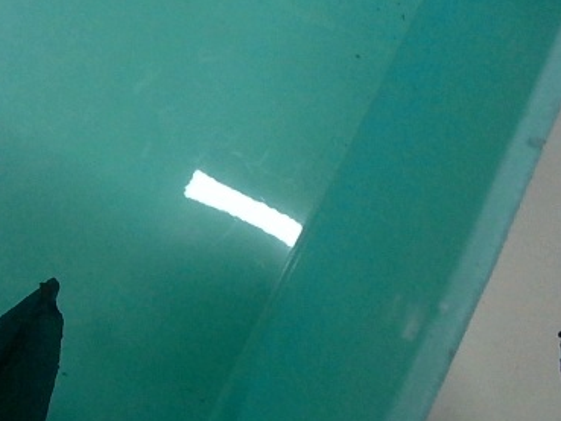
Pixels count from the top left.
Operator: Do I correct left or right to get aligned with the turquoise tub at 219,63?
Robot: left
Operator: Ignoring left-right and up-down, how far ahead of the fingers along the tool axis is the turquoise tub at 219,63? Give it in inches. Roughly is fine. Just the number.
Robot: 4
